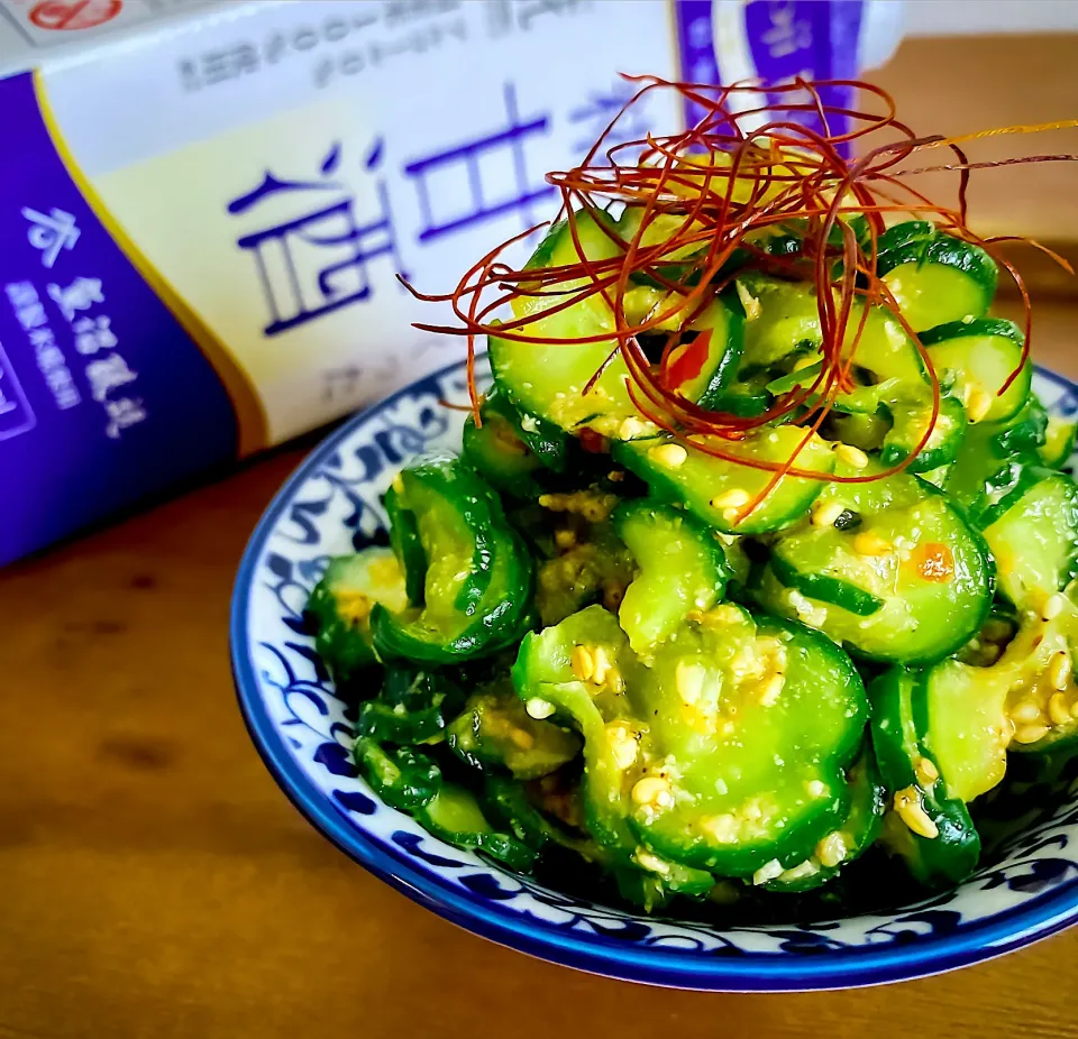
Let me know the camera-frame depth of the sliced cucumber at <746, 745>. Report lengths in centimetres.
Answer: Around 15.9 cm.
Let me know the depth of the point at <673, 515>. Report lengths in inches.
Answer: It's 6.5 in away.
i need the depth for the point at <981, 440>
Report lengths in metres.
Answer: The depth is 0.178 m.
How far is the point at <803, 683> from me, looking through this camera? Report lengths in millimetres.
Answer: 159 mm or so.
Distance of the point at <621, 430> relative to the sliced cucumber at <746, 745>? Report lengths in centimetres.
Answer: Somewhere around 3.7 cm.
